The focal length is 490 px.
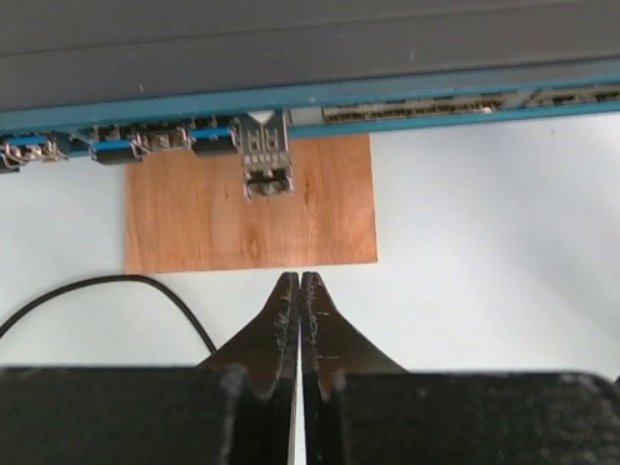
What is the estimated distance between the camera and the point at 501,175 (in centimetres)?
44.5

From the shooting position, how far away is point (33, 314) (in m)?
0.429

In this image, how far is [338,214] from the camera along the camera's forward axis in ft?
1.420

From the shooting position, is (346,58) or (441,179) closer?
(346,58)

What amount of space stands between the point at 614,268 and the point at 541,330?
0.290 ft

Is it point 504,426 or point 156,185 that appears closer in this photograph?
point 504,426

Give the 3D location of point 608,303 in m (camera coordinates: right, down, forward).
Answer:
(0.268, 0.063, 0.439)

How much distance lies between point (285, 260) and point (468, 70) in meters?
0.313

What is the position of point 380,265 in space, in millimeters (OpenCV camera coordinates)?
(63, 29, 438)

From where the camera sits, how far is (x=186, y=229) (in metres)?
0.429

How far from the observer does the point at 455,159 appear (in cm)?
44.6

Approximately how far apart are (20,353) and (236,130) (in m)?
0.393

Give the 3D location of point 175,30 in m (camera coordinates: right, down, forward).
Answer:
(-0.037, -0.055, 0.132)

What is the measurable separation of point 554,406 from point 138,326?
17.20 inches

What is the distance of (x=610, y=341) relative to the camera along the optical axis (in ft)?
1.432

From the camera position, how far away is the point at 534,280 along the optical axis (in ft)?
1.441

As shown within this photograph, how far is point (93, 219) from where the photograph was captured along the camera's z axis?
1.430 feet

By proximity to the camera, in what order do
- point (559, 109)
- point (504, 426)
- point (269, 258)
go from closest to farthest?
point (504, 426) → point (559, 109) → point (269, 258)

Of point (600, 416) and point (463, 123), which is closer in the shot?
point (600, 416)

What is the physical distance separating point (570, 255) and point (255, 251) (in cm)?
28.4

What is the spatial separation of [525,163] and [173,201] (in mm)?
321

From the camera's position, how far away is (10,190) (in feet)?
1.434

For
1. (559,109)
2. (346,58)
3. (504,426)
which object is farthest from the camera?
(559,109)
